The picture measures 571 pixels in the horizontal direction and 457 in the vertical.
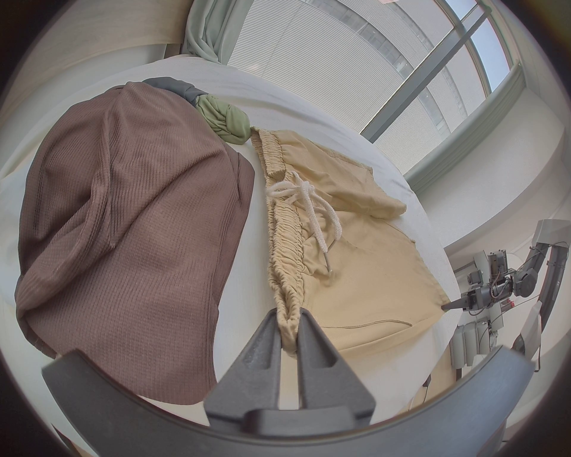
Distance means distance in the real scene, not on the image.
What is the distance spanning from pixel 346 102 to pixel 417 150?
95.6 centimetres

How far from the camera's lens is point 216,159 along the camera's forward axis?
16.5 cm

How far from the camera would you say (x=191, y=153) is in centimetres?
14.0

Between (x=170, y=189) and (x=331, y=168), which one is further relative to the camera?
(x=331, y=168)

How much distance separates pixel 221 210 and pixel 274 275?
9.6 cm

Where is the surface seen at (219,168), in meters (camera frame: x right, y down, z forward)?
(-0.078, -0.071, 0.166)

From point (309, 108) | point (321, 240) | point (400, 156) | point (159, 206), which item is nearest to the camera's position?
point (159, 206)

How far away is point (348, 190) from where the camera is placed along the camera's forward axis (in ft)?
0.77

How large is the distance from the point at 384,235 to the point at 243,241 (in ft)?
0.98

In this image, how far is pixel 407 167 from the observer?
1425 millimetres

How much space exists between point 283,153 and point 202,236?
155 millimetres

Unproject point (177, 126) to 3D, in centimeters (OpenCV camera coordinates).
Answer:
(-13.4, -12.6, 14.4)

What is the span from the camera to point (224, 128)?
0.23 m

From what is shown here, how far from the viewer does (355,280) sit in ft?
0.61

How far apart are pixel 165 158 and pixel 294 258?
152mm

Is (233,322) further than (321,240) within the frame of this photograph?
No

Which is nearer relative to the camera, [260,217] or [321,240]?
[321,240]

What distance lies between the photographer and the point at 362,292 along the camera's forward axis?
17.9 cm

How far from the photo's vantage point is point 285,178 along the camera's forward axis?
6.47 inches

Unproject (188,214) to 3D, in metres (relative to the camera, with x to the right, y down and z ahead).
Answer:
(-0.088, -0.012, 0.125)

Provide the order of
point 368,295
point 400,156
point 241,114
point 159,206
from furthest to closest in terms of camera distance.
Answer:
point 400,156 → point 241,114 → point 368,295 → point 159,206

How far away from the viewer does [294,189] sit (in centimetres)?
15.4

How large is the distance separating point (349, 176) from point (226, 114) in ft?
0.86
